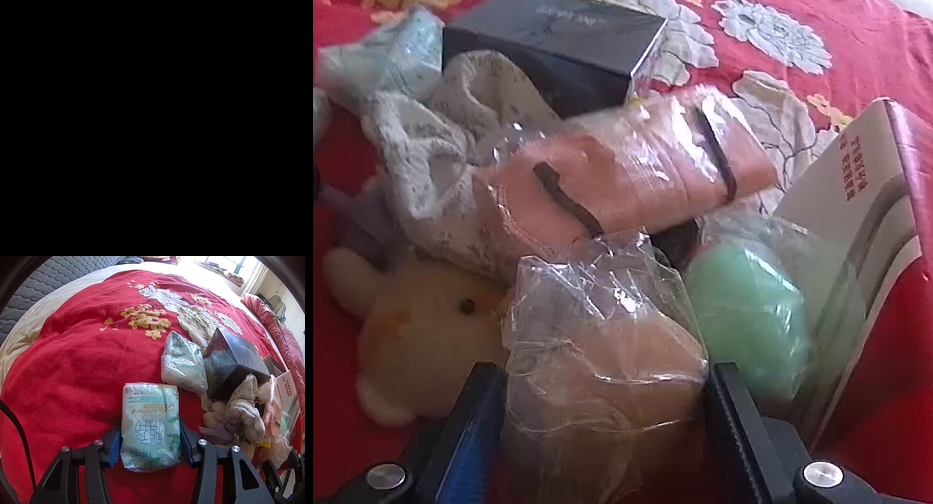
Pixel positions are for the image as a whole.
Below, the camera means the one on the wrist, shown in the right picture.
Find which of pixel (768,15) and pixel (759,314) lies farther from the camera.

Pixel (768,15)

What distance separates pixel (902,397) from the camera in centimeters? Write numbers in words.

Ten centimetres

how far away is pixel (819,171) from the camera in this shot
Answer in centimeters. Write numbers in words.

Nineteen centimetres

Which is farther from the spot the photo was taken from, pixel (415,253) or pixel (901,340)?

Pixel (415,253)

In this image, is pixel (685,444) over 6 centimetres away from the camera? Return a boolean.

True

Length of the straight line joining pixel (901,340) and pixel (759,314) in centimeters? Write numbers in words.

Four centimetres

